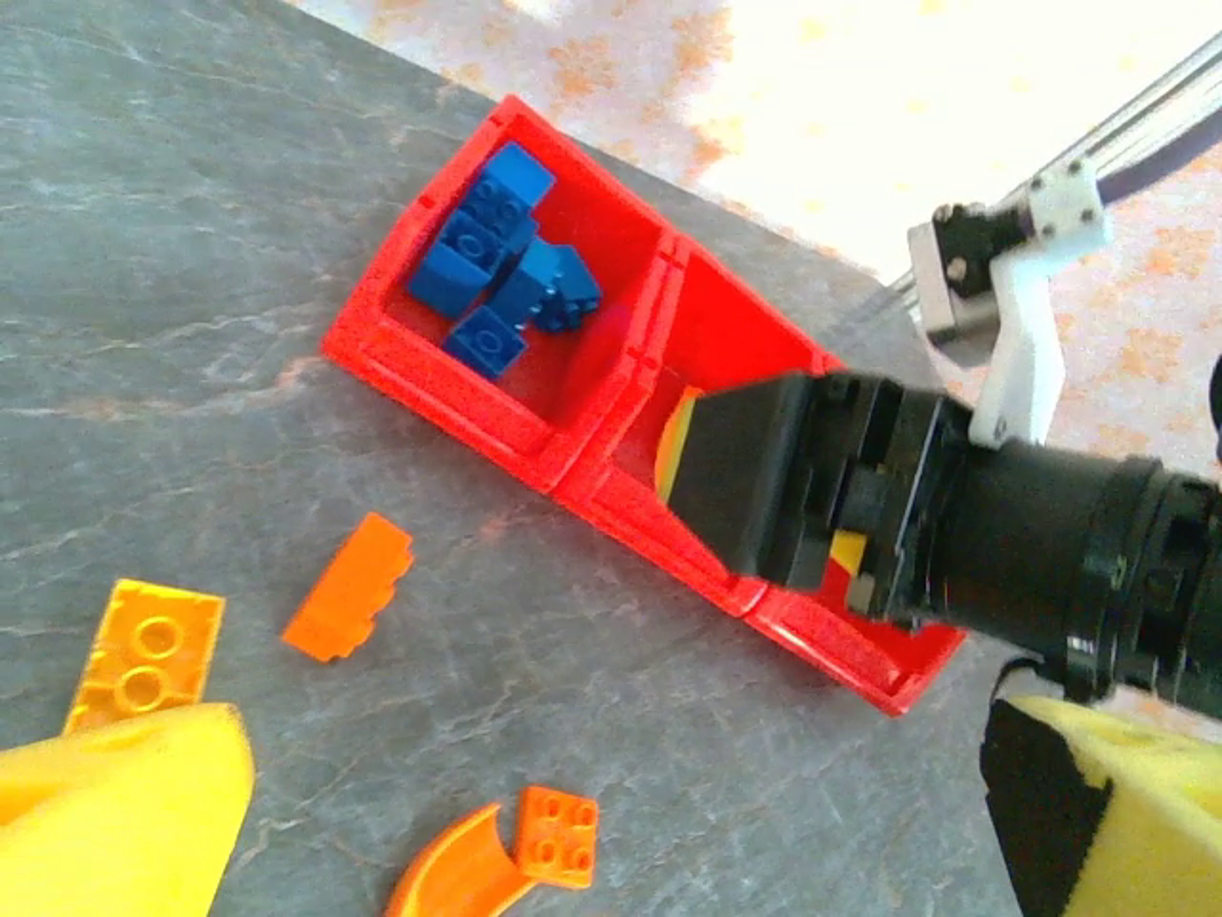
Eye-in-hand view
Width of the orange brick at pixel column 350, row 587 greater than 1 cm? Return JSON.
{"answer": true}
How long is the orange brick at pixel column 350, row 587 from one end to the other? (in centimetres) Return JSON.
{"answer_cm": 5.5}
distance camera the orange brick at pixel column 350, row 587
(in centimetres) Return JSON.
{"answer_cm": 26.7}
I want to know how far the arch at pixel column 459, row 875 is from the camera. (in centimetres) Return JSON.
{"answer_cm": 26.0}
